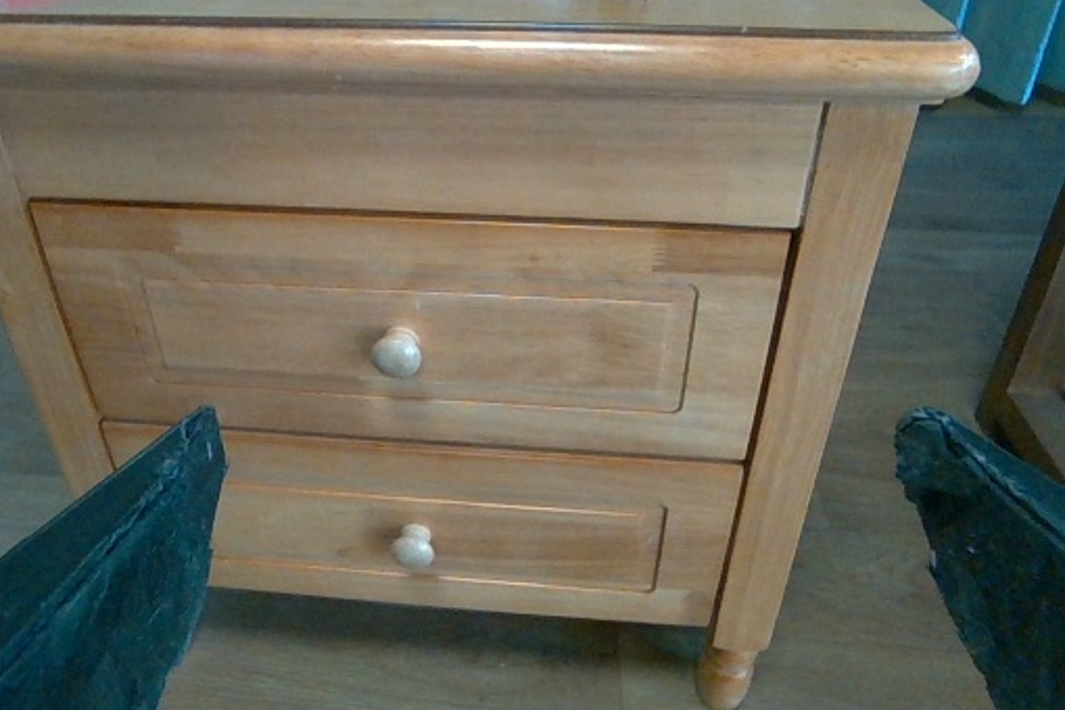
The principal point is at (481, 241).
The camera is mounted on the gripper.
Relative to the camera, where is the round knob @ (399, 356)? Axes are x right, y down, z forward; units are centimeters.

(-4.1, 5.7, 41.8)

